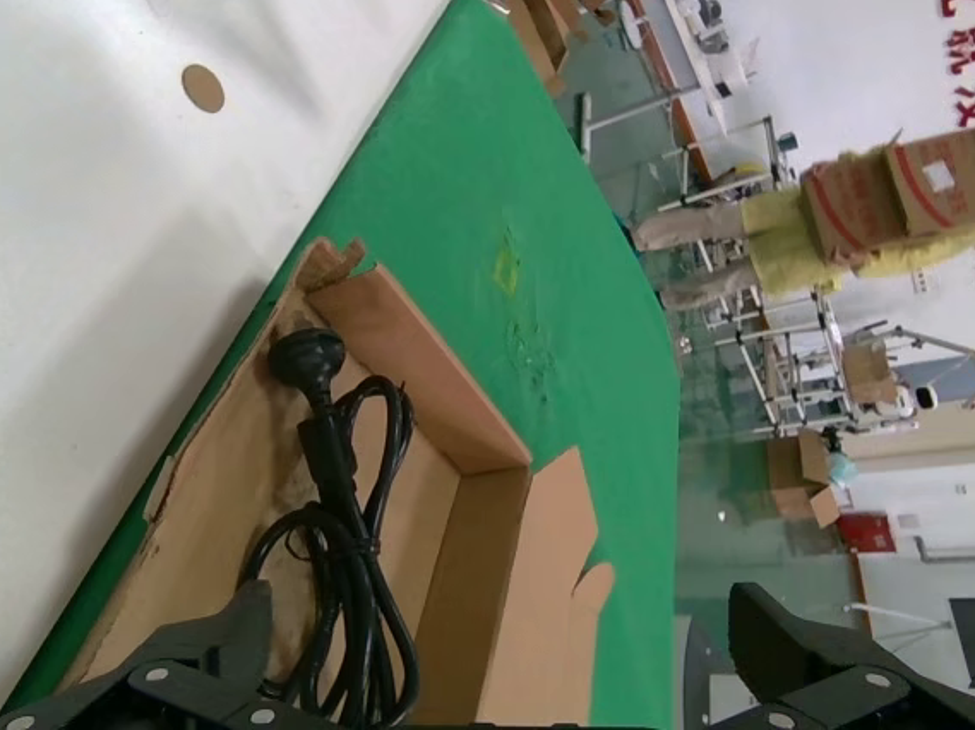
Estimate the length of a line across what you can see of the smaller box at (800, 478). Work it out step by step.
Physical size ≈ 56.7 cm
Edge pixels: (792, 438), (808, 517)
Apparent size = sqrt((808 - 792)^2 + (517 - 438)^2) = 81 px
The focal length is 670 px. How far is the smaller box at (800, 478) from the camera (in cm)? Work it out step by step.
Distance from the camera = focal length * physical size / apparent size = 670 * 56.7 / 81 = 469.0 cm
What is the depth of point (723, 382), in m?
4.276
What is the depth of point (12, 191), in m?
0.257
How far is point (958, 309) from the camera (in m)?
4.750
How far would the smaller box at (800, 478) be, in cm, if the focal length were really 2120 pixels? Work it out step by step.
Distance from the camera = focal length * physical size / apparent size = 2120 * 56.7 / 81 = 1484.0 cm
